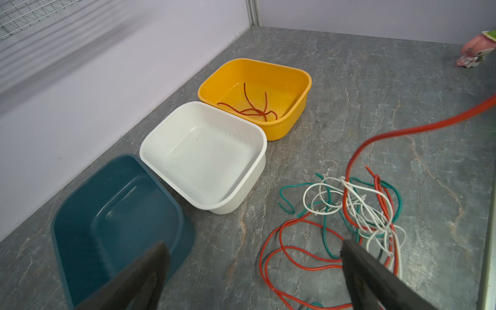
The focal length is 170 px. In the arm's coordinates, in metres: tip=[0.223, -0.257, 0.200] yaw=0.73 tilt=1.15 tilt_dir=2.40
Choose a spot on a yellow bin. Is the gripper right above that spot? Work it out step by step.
Yellow bin: pixel (305, 80)
Where the gripper would land: (280, 281)
Error right in the image: about 0.095 m
Error up in the image: about 0.319 m
Image right, in the arm's axes = (cos(yaw), sin(yaw)) = (cos(0.73), sin(0.73)) = (0.745, 0.667)
Image up, in the arm's axes = (-sin(yaw), cos(yaw)) = (-0.667, 0.745)
Move = error right * image right + error up * image up = 0.095 * (0.745, 0.667) + 0.319 * (-0.667, 0.745) = (-0.142, 0.301) m
Target = tip + move = (0.223, -0.257) + (-0.142, 0.301) = (0.081, 0.044) m
Length of the move = sqrt((-0.142)^2 + 0.301^2) = 0.333 m
Lined up (within 0.02 m)? 0.333 >= 0.02, so no
